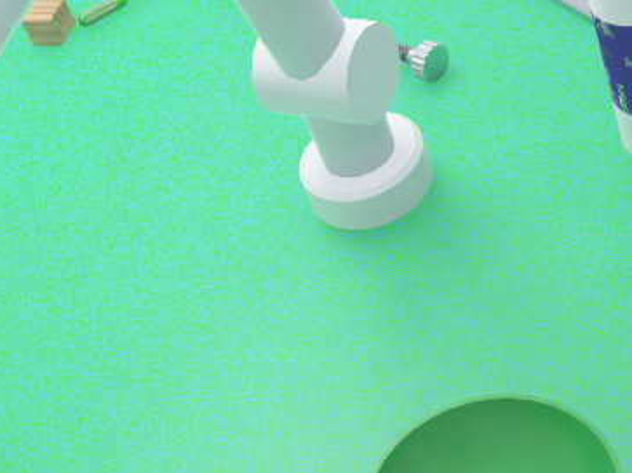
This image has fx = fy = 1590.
1. The bolt at (425, 59): less than 250cm from camera? Reply YES or NO.
YES.
2. closest to cam between the cube at (49, 21) and point (147, 374)?
Point (147, 374).
3. Tell me the distance between the cube at (49, 21) and point (352, 129).
Around 39.5cm.
